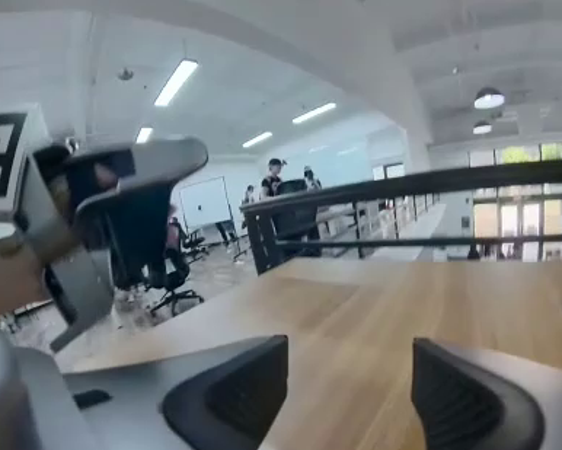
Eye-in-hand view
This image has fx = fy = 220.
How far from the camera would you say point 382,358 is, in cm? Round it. 27 centimeters
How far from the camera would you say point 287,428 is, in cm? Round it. 21 centimeters
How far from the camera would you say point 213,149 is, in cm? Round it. 679 centimeters
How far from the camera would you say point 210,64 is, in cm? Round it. 363 centimeters
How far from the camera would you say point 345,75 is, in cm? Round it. 204 centimeters
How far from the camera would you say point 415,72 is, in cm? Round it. 371 centimeters
